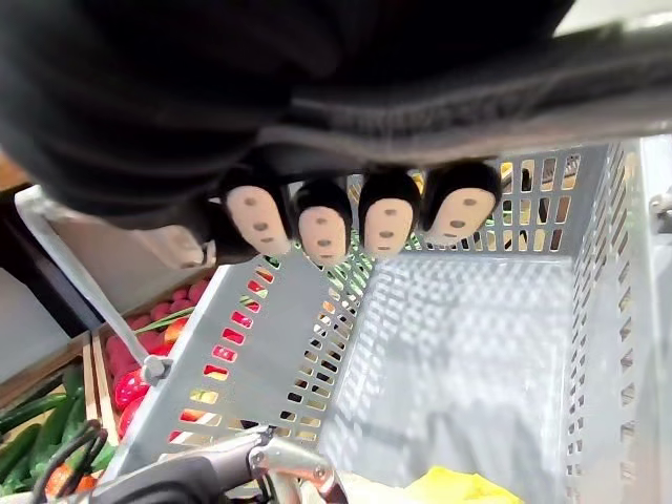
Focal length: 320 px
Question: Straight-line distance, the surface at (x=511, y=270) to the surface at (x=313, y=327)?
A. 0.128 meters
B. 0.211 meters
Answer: B.

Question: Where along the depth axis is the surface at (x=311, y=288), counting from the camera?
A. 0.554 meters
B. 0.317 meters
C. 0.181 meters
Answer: B.

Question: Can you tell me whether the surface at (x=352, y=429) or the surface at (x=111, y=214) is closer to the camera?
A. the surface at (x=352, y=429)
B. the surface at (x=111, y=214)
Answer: B.

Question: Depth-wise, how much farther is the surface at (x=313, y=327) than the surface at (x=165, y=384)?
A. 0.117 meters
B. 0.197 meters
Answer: A.

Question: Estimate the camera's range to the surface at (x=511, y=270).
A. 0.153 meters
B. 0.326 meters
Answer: B.

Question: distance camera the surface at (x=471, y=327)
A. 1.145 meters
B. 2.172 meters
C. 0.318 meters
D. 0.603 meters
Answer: C.

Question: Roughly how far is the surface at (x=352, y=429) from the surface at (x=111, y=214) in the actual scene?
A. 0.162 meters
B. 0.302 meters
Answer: B.

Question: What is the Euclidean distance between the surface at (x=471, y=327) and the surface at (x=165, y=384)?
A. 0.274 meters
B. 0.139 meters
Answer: A.

